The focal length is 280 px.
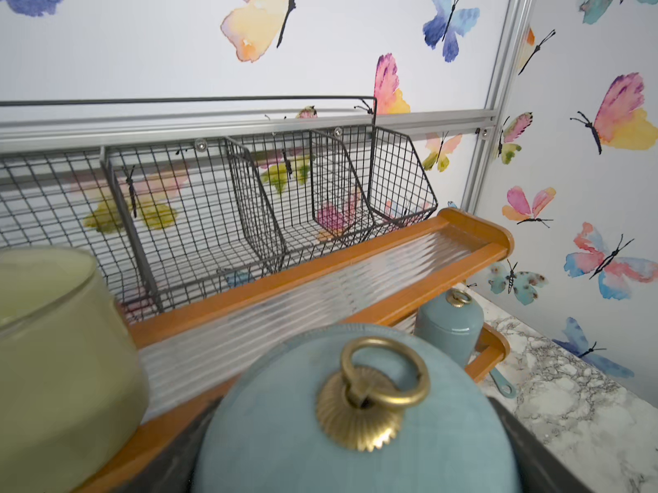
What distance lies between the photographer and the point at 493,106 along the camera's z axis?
619mm

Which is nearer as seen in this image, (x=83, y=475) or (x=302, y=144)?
(x=83, y=475)

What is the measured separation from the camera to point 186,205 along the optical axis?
373 mm

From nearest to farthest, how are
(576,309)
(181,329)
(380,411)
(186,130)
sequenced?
1. (380,411)
2. (181,329)
3. (186,130)
4. (576,309)

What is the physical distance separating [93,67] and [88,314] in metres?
0.264

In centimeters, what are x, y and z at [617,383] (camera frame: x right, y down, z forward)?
(56.4, 25.2, 49.3)

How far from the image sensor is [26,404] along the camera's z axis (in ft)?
0.364

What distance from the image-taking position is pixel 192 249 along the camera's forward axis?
40.2 centimetres

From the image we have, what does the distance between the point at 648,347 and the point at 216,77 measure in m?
0.833

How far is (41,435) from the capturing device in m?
0.117

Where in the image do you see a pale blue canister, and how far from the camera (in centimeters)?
(334, 426), 6.2 centimeters

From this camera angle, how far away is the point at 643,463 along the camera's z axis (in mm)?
382

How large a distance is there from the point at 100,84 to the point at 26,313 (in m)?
0.269

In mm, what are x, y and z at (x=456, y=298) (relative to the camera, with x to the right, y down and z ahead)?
(153, 59, 320)

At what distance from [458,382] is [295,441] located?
0.047 m

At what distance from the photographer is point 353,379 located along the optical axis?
68 millimetres

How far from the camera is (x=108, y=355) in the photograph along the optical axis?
13.9cm

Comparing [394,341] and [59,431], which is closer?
[394,341]
